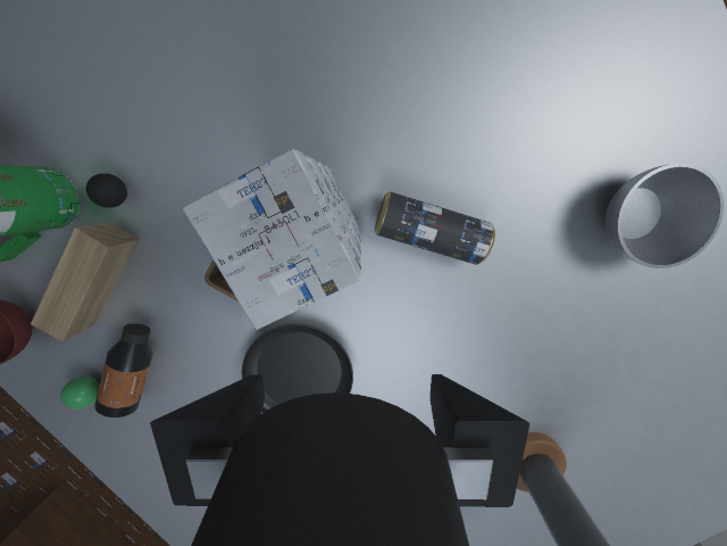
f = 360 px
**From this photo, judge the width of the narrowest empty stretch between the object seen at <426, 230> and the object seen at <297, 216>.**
16 millimeters

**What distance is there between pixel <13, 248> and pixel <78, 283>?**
113 millimeters

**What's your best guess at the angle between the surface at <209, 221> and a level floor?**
0 deg

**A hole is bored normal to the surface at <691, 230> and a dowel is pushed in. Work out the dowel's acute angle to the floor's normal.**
71 deg

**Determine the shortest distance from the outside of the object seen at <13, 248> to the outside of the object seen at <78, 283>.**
65 millimeters

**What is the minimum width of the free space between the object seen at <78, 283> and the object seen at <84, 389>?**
73 millimeters

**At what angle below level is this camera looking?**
76 deg

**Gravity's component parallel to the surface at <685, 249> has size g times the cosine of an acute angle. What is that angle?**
9 deg

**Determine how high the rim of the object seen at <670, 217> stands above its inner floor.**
52 millimeters

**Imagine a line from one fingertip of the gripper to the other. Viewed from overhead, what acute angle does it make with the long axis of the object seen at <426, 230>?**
17 deg

